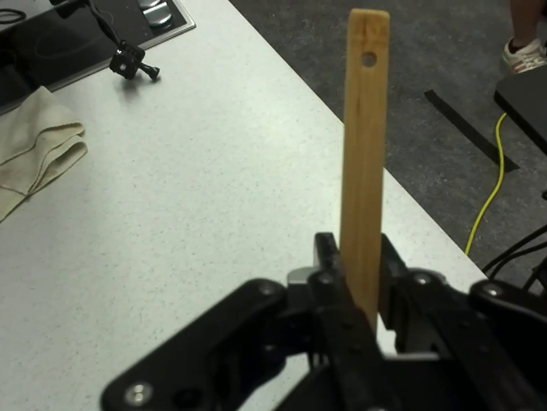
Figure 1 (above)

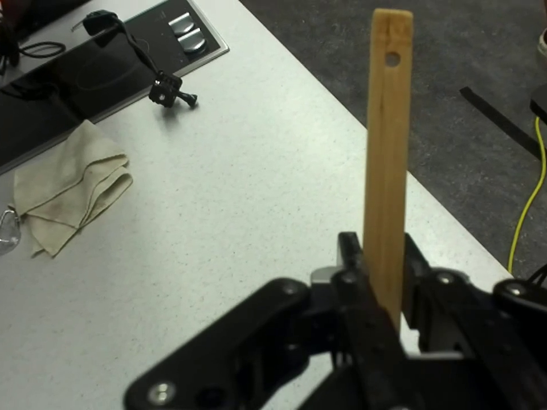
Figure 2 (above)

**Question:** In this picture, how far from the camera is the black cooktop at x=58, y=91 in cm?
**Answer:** 76.6 cm

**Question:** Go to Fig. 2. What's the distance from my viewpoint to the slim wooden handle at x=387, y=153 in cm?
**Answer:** 13.9 cm

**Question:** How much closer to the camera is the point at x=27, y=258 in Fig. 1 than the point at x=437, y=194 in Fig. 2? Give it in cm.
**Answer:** 99.0 cm

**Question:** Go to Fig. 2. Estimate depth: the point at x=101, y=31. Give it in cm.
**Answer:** 87.1 cm

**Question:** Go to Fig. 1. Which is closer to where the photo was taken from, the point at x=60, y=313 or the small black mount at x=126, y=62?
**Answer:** the point at x=60, y=313

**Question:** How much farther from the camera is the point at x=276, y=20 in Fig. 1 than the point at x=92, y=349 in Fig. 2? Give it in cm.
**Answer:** 191.4 cm

